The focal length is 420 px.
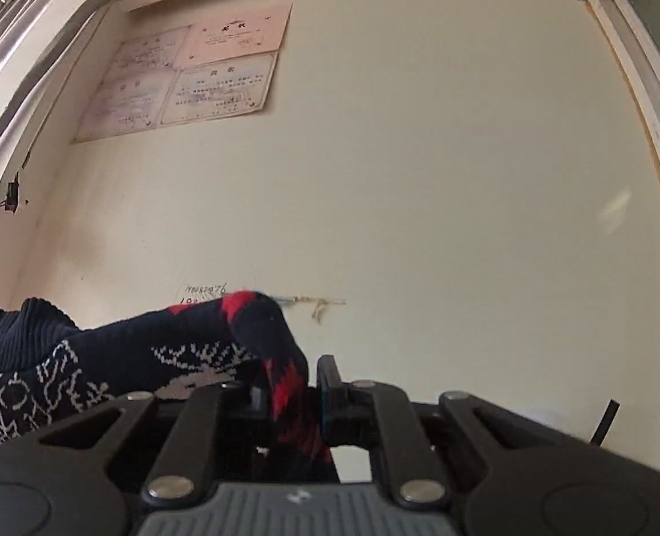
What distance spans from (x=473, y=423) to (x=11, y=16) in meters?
1.820

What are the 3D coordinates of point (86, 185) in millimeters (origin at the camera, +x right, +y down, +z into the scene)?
(-524, -178, 794)

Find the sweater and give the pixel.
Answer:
[89, 354]

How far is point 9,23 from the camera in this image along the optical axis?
1021 mm

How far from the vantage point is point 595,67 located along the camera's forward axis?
25.09 inches

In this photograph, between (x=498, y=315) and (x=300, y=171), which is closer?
(x=498, y=315)

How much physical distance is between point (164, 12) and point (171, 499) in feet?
4.138

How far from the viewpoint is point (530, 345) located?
52.5 cm

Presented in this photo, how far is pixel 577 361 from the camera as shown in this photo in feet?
1.653

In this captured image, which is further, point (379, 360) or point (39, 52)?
point (39, 52)

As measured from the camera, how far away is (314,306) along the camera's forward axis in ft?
1.979

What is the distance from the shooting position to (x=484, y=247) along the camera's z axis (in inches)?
22.82

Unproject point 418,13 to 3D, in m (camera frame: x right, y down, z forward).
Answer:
(0.195, -0.531, 0.760)

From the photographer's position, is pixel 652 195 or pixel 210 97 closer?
pixel 652 195

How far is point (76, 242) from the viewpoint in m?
0.744

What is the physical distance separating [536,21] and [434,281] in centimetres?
61.6

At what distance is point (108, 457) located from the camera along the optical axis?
0.058 m

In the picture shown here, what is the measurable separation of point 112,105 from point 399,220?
74.5cm
